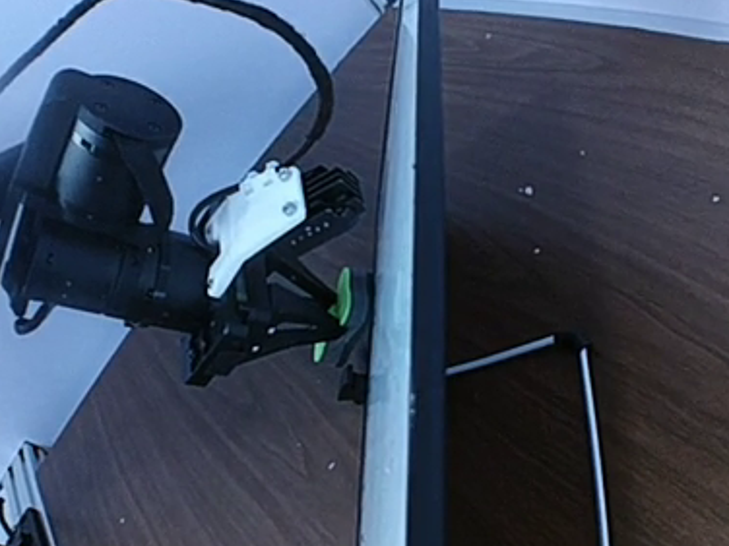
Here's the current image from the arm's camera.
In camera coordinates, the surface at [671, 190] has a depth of 39 centimetres.
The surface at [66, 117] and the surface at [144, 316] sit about 12 centimetres from each other.
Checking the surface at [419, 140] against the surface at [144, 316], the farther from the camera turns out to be the surface at [144, 316].
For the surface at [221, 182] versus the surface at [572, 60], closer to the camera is the surface at [572, 60].
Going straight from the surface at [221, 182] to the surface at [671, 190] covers 55 centimetres.
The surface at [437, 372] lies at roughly 10 centimetres from the camera.
